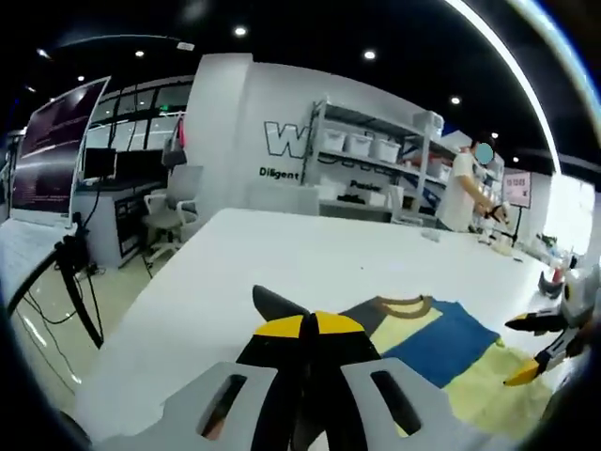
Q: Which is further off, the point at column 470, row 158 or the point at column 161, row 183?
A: point at column 161, row 183
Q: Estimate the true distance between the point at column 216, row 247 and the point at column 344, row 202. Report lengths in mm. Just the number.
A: 1818
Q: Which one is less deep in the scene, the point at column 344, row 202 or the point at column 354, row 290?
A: point at column 354, row 290
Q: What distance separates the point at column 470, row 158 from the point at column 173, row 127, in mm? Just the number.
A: 3865
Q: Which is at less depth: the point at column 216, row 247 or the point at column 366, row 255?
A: point at column 216, row 247
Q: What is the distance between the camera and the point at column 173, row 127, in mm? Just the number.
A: 2434
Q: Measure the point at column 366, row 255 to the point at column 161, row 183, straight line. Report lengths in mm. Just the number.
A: 2303
